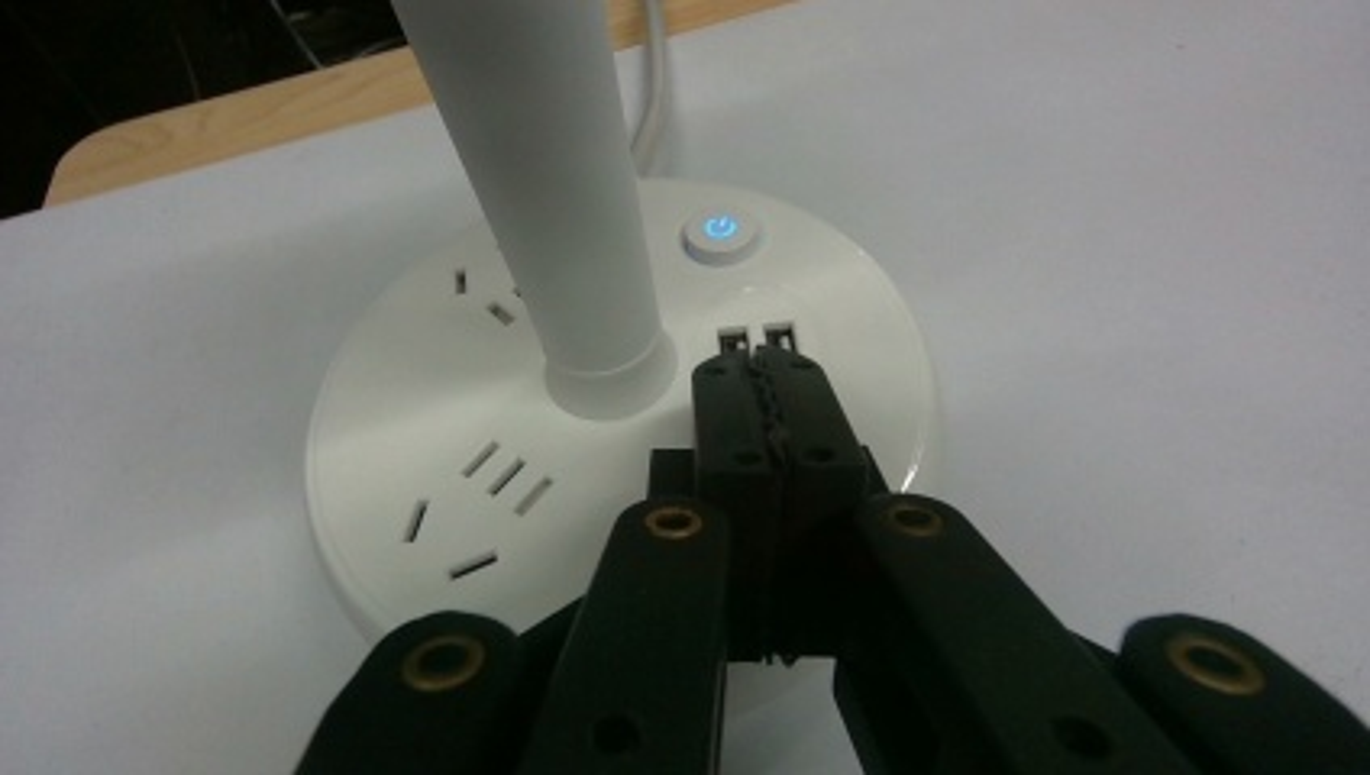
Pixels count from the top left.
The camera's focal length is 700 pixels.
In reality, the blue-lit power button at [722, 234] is 15 millimeters wide.
